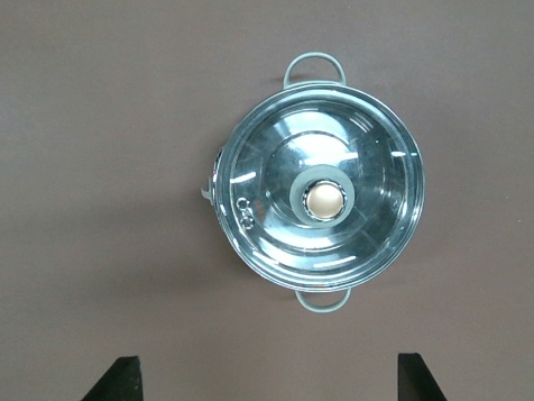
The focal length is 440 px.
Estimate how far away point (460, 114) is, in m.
0.62
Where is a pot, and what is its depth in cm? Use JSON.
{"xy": [319, 198], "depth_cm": 44.3}
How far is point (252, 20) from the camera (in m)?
0.58
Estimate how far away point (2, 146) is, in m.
0.60
